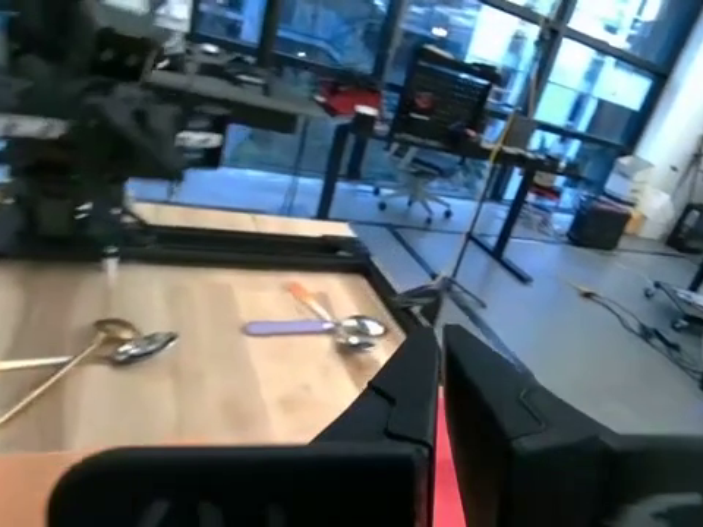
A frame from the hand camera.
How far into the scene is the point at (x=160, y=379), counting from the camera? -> 0.41 m
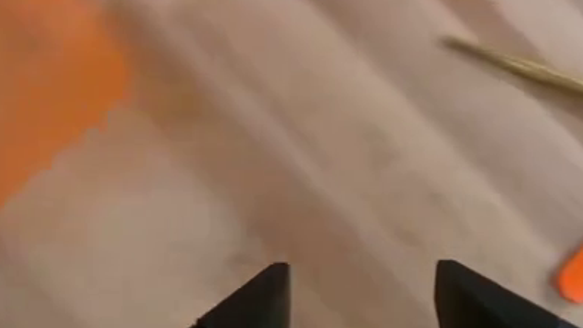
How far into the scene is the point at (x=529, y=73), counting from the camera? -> 0.22 m
